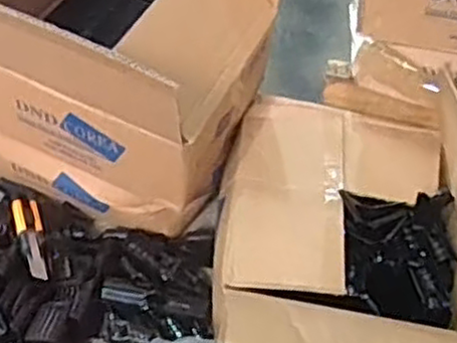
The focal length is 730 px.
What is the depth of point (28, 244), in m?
0.907
